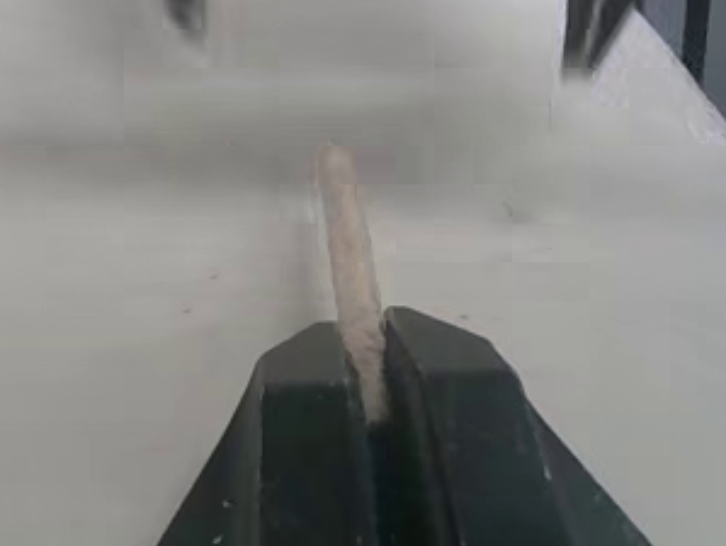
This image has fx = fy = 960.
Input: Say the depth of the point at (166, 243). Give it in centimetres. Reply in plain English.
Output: Relative to the camera, the point at (166, 243) sits at a depth of 12.3 cm.
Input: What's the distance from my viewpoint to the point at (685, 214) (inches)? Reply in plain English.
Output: In camera coordinates, the point at (685, 214) has a depth of 6.0 in.
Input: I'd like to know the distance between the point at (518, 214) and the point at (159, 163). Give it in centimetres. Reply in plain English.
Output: The Euclidean distance from the point at (518, 214) to the point at (159, 163) measures 5.2 cm.
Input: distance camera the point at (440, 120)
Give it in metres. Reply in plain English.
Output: The camera sees the point at (440, 120) at a depth of 0.155 m.
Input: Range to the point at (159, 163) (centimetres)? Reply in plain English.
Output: From where the picture was taken, the point at (159, 163) is about 13.3 cm away.
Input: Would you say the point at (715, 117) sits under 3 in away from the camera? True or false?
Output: False
